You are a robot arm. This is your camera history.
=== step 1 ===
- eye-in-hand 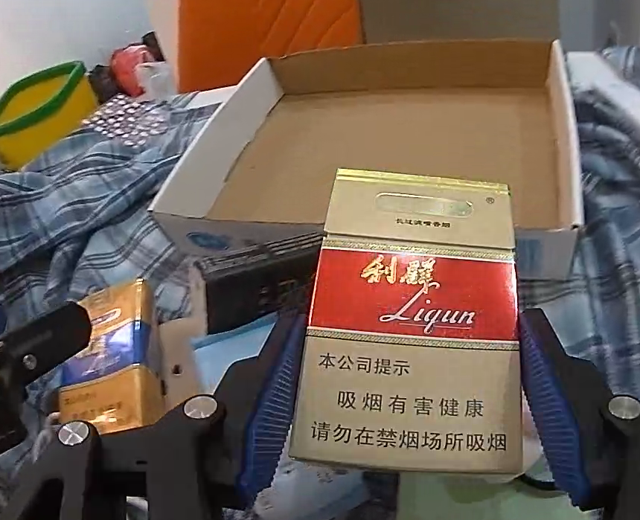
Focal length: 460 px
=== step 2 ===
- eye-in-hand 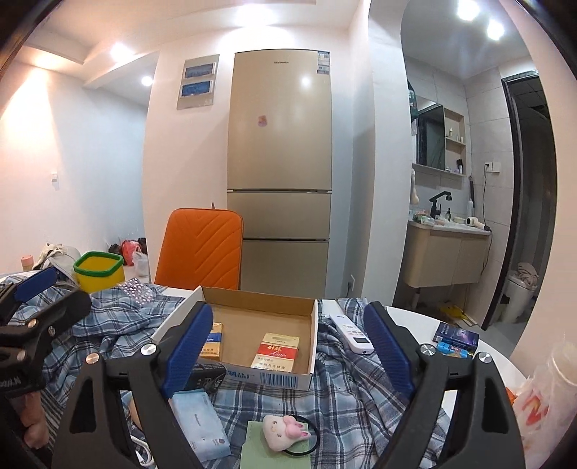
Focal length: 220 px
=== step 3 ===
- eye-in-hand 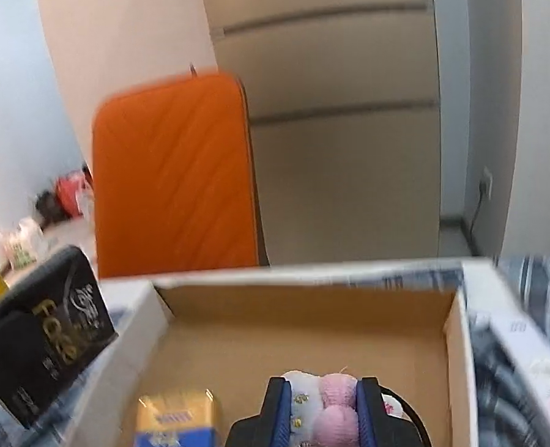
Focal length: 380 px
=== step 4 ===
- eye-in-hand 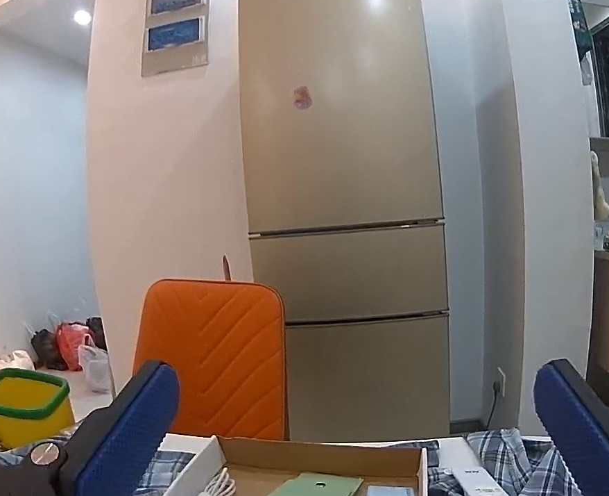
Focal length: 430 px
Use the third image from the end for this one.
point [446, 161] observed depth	1.427 meters
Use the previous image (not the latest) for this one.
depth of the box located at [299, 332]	0.273 meters
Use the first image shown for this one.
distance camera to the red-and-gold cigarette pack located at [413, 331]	0.113 meters
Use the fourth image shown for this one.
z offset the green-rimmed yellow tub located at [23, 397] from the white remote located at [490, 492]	0.171 meters
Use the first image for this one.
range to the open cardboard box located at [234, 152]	0.341 meters
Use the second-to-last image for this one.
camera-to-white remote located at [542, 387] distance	0.167 meters
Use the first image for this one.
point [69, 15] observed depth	2.500 meters
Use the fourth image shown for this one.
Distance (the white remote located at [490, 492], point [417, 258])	0.790 meters
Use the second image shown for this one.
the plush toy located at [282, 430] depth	0.162 meters
